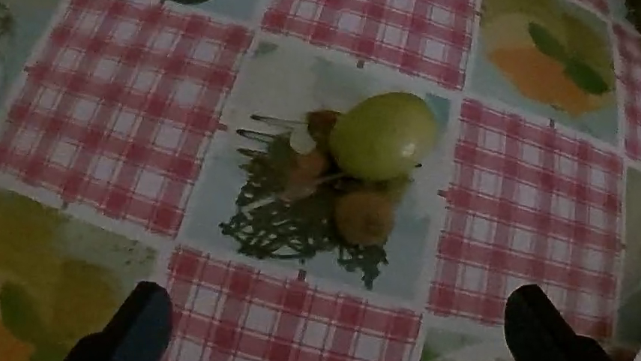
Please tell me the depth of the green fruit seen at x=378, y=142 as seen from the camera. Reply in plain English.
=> The distance between the lens and the green fruit seen at x=378, y=142 is 0.20 m.
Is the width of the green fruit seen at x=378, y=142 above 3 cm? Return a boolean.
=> true
